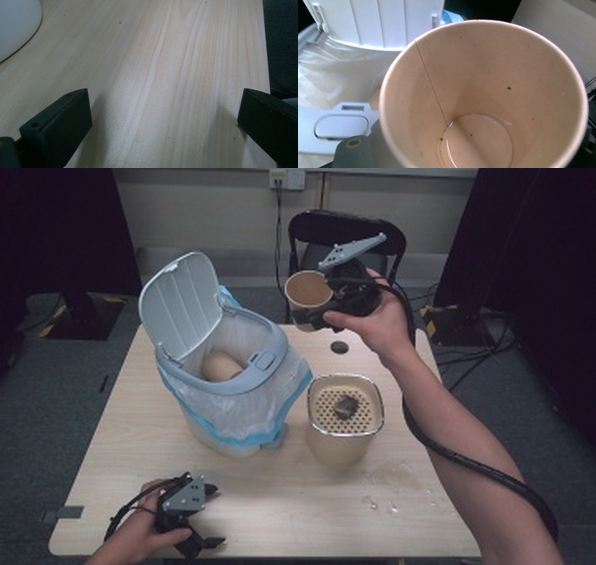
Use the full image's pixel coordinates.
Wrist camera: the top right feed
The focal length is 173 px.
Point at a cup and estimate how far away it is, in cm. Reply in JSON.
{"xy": [478, 99], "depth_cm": 16.3}
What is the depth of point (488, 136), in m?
0.167
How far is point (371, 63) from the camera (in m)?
0.286
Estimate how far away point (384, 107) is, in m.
0.070
